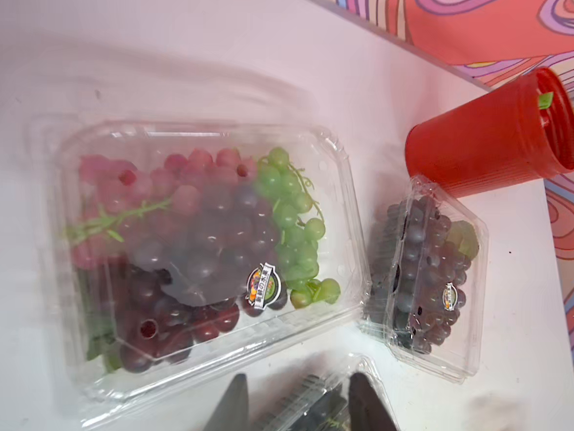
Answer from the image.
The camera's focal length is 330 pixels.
Prompt: Given the gripper's current pointing direction, how far ahead of the fingertips is the round sticker at (x=262, y=287) in millimetres?
Response: 123

Prompt: Where is the round sticker at (x=262, y=287) left-right relative to the gripper fingers, and how far in millimetres?
Response: left by 26

